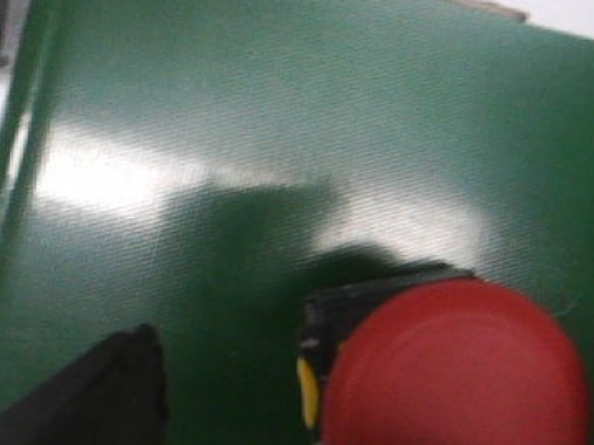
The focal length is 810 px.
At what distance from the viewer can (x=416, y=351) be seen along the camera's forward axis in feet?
0.381

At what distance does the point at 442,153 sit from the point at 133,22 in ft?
0.247

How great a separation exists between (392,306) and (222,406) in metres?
0.076

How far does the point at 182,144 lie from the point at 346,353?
80 mm

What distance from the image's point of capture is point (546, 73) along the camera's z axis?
0.609ft

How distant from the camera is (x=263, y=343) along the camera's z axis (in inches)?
7.29

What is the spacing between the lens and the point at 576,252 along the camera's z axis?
0.611ft

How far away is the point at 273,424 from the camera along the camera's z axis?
18.5 centimetres

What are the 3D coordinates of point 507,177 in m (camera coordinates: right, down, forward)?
(0.049, -0.010, 0.186)

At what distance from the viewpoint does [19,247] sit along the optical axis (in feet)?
0.604

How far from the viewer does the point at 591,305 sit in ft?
0.611

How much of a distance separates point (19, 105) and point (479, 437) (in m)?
0.125

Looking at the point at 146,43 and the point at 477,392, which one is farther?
the point at 146,43

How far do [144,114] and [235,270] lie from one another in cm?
4.0

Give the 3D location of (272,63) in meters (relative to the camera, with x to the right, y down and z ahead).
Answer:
(-0.006, -0.036, 0.185)

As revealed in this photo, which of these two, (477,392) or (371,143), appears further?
(371,143)

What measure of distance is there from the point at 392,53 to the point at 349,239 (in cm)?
4.4

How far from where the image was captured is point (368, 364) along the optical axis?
4.60 inches

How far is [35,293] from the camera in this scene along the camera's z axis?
184 millimetres

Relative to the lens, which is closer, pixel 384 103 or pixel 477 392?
pixel 477 392

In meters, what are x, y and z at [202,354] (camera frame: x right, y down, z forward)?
(-0.021, 0.029, 0.185)
